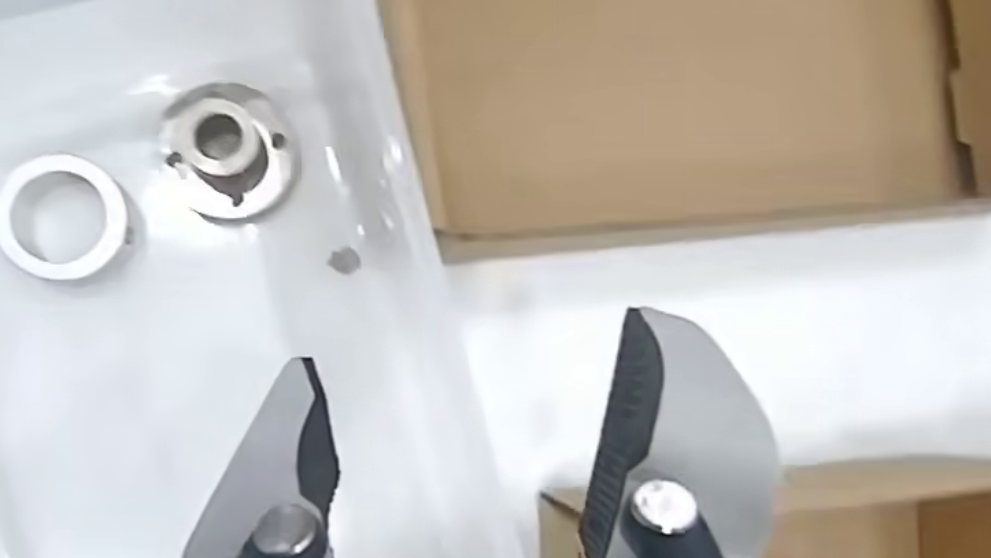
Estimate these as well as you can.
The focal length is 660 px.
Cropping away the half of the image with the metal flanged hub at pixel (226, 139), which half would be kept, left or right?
Right.
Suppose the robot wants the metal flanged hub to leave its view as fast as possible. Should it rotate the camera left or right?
Right.
